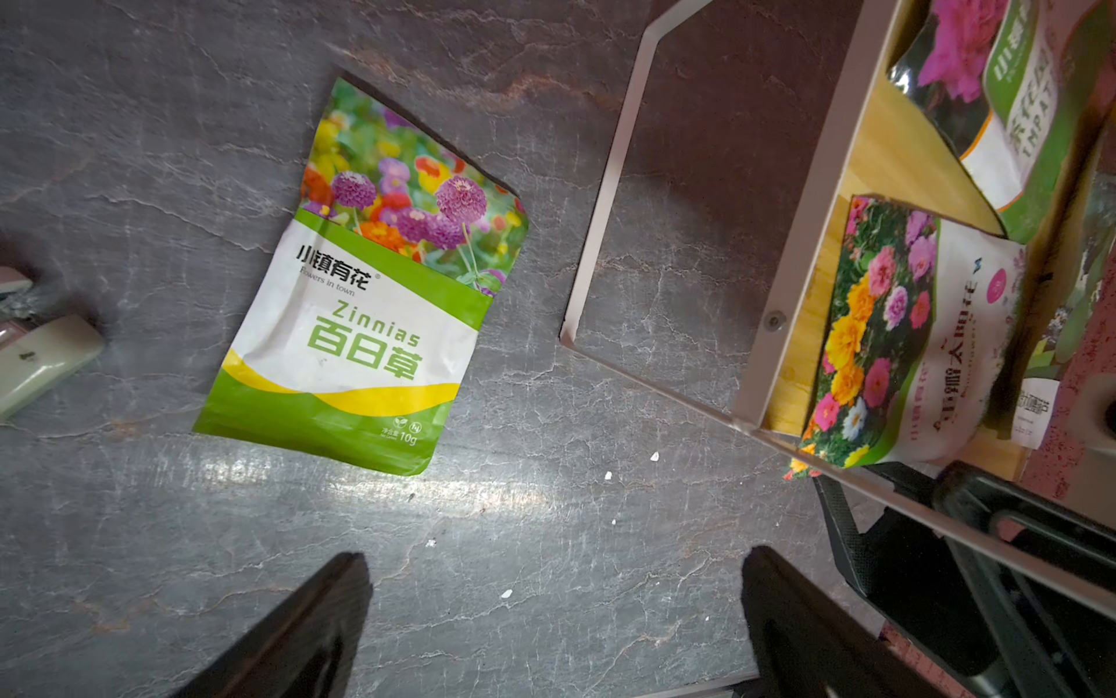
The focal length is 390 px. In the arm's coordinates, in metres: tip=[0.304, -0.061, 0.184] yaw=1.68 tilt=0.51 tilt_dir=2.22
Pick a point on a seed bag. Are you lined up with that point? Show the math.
Seed bag: pixel (346, 359)
Where the gripper would land: (438, 379)
Gap right in the picture ≈ -0.049 m
Gap up in the picture ≈ 0.016 m
Picture right, in the arm's axes = (cos(yaw), sin(yaw)) = (cos(1.68), sin(1.68)) = (-0.109, 0.994)
Picture up, in the arm's axes = (-sin(yaw), cos(yaw)) = (-0.994, -0.109)
Move = gap right × picture right + gap up × picture up = -0.049 × (-0.109, 0.994) + 0.016 × (-0.994, -0.109) = (-0.011, -0.050) m
Target = tip + move = (0.304, -0.061) + (-0.011, -0.050) = (0.293, -0.111) m
Distance to move = √((-0.011)² + (-0.050)²) = 0.051 m
Lined up (within 0.02 m)? 0.051 ≥ 0.02, so no
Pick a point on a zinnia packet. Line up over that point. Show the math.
Zinnia packet: pixel (1001, 64)
Where the gripper would land: (438, 379)
Gap right in the picture ≈ 0.186 m
Gap up in the picture ≈ 0.134 m
Picture right, in the arm's axes = (cos(yaw), sin(yaw)) = (cos(1.68), sin(1.68)) = (-0.109, 0.994)
Picture up, in the arm's axes = (-sin(yaw), cos(yaw)) = (-0.994, -0.109)
Move = gap right × picture right + gap up × picture up = 0.186 × (-0.109, 0.994) + 0.134 × (-0.994, -0.109) = (-0.153, 0.170) m
Target = tip + move = (0.304, -0.061) + (-0.153, 0.170) = (0.151, 0.109) m
Distance to move = √((-0.153)² + 0.170²) = 0.229 m
Lined up before moving (within 0.02 m)? 0.229 ≥ 0.02, so no
